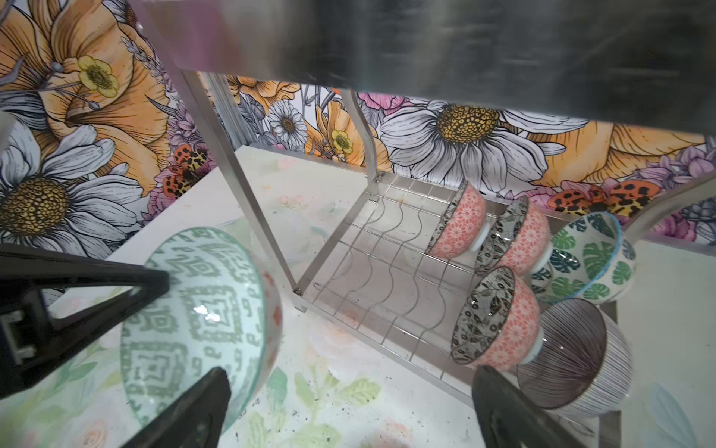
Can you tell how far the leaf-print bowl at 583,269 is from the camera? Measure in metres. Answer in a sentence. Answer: Relative to the camera, the leaf-print bowl at 583,269 sits at a depth of 0.340m.
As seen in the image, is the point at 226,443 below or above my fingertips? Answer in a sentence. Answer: The point at 226,443 appears below the fingertips in the image.
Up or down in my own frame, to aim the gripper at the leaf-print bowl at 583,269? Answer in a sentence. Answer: For pointing at the leaf-print bowl at 583,269, the required vertical shift in the gripper's own frame is down.
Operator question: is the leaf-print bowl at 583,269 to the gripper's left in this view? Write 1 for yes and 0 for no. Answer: 0
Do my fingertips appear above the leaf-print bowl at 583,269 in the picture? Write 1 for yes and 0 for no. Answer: 0.
